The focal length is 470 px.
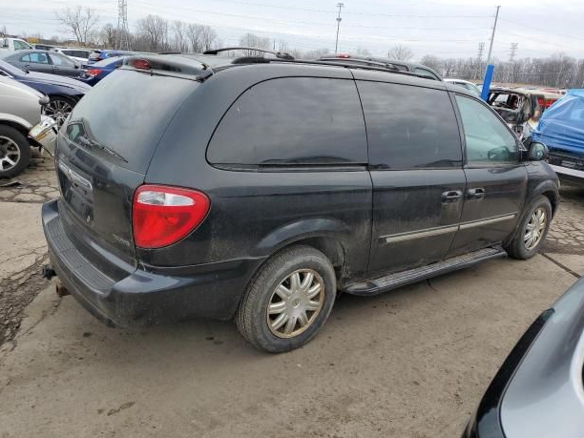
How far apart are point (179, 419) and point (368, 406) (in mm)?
1027

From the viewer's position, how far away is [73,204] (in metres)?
2.86

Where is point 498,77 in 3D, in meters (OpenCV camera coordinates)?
(33.69, -23.03, 76.96)

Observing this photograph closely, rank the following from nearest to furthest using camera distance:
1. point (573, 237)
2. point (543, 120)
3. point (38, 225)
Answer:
point (38, 225) → point (573, 237) → point (543, 120)

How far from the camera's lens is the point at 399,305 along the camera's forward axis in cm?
377

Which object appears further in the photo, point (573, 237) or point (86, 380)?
point (573, 237)

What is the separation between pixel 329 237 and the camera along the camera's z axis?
9.67 ft

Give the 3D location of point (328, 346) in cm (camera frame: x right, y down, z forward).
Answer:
(25, 85, 315)

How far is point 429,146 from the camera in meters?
3.46

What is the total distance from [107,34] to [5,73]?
238ft

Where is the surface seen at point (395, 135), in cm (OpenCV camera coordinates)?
(71, -57, 324)

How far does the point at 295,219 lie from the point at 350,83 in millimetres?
1018

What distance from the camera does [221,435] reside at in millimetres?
2362

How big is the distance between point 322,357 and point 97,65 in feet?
47.2

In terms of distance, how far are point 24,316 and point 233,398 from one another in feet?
5.53

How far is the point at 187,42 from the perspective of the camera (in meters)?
64.9

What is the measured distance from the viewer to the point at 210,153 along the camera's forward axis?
7.97 feet

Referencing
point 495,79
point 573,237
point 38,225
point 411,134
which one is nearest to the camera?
point 411,134

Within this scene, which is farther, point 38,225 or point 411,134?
point 38,225

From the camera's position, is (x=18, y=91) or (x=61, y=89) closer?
(x=18, y=91)

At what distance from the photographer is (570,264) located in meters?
5.01

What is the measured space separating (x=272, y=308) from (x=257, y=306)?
0.13 metres

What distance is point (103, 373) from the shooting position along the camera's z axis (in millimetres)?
2746
